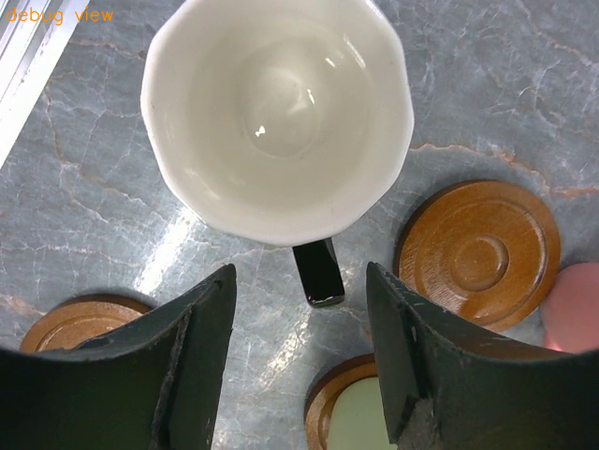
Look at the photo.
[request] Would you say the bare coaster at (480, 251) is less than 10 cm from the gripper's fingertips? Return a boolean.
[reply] False
